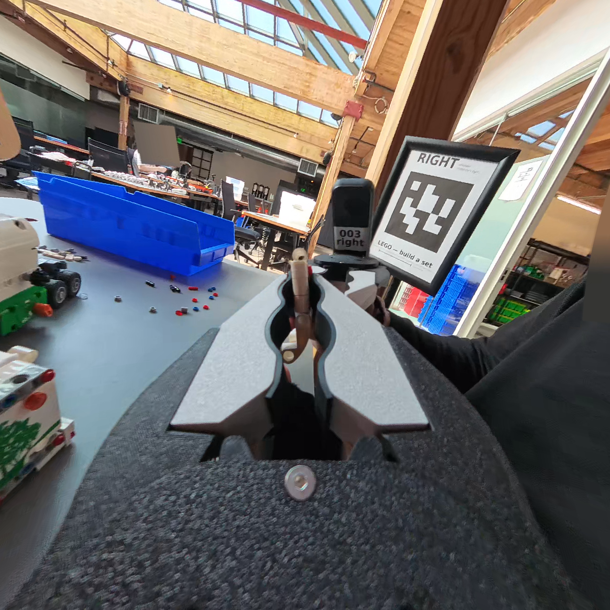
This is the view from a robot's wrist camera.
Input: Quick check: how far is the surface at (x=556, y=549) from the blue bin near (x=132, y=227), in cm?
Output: 62.2 centimetres
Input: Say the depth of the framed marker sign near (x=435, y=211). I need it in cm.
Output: 58.4 centimetres
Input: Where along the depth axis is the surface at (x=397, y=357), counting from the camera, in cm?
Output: 8.4 centimetres
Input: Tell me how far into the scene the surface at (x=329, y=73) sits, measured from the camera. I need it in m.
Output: 4.514 metres
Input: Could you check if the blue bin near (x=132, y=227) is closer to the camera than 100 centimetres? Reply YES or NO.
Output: YES
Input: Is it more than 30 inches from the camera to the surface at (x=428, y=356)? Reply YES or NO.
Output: NO
